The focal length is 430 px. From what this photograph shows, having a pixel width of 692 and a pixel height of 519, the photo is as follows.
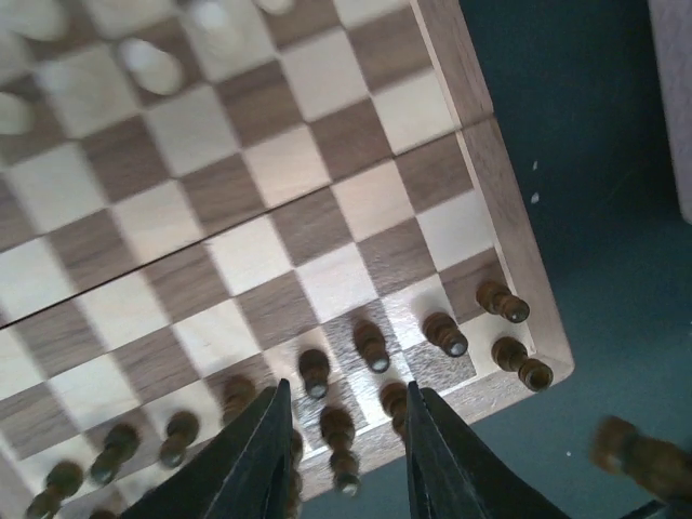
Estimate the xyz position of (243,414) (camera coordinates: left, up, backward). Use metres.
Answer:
(0.018, -0.027, -0.075)

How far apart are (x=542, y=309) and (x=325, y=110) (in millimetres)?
145

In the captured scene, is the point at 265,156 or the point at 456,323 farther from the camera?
the point at 456,323

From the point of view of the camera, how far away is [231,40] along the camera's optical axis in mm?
166

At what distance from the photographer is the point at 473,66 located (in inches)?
7.38

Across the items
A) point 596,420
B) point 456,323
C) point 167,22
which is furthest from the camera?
point 596,420

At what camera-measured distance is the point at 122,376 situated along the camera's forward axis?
19.3 cm

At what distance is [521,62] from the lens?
0.215m

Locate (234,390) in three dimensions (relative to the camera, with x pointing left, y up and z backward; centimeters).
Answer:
(5.2, -5.9, -19.5)

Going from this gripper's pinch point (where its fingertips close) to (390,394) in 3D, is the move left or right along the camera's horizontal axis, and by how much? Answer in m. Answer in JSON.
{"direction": "right", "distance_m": 0.021}

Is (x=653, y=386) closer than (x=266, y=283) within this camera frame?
No

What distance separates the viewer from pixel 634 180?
0.773ft

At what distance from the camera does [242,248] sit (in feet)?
0.621

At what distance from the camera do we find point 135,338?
0.191 m

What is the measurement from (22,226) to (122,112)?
0.064 meters

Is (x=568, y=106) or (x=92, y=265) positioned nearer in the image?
(x=92, y=265)

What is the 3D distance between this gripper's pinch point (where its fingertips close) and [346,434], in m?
0.113

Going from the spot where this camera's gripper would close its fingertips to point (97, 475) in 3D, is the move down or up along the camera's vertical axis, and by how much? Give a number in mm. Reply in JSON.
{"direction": "down", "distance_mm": 55}

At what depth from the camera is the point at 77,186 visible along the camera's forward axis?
0.577 feet

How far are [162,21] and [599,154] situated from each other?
0.224m

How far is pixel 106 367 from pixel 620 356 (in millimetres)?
283

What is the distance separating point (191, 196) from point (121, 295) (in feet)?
0.178

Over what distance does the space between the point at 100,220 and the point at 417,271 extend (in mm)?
143

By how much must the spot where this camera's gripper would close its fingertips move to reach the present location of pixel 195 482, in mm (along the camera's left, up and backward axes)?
(20, 5, 41)

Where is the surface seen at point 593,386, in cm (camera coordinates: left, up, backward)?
(-15.0, -7.6, -25.8)

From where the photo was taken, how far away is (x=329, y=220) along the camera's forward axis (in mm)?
192

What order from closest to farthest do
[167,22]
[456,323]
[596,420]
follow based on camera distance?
[167,22], [456,323], [596,420]
